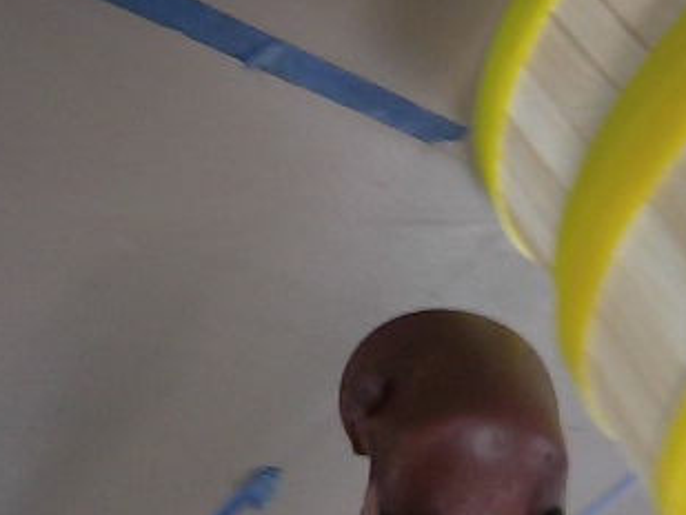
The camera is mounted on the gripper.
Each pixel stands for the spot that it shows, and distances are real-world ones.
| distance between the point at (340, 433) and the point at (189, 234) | 16.8 centimetres |
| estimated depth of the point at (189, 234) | 31.9 centimetres |
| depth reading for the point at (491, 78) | 27.7 centimetres |
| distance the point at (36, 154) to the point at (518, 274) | 20.5 centimetres |
